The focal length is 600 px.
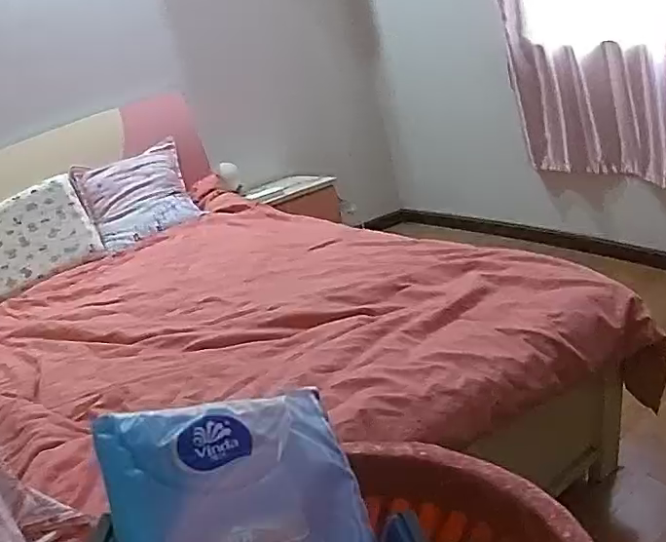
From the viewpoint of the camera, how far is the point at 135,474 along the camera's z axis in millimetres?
105

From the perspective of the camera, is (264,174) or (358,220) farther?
(358,220)

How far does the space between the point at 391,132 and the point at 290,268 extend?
1.974 meters

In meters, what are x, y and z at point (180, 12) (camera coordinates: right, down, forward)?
(-0.663, -1.236, 2.560)

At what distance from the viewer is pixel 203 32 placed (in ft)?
8.664

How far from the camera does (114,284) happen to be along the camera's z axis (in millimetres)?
1810

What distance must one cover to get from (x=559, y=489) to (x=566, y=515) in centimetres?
100.1

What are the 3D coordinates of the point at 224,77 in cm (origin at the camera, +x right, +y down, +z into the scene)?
(-48.8, -93.4, 272.6)

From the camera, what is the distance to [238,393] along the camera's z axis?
37.20 inches

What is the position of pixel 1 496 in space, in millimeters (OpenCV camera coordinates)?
(-325, 212, 491)

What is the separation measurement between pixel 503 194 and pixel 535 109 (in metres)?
0.513

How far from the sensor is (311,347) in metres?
1.053

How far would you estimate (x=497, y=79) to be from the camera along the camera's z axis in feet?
8.500

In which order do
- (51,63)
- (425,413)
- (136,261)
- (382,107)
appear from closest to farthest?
1. (425,413)
2. (136,261)
3. (51,63)
4. (382,107)

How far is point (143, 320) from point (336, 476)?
1.408m

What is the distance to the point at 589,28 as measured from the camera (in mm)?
2072

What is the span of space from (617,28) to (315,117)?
62.58 inches

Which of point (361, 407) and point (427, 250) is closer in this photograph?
point (361, 407)

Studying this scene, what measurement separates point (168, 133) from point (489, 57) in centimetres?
146.8

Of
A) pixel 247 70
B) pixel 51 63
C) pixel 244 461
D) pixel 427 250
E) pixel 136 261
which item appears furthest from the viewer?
pixel 247 70

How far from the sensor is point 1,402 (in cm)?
109.7

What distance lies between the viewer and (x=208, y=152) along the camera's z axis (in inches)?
107.60

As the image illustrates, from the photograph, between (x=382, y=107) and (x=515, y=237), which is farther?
(x=382, y=107)
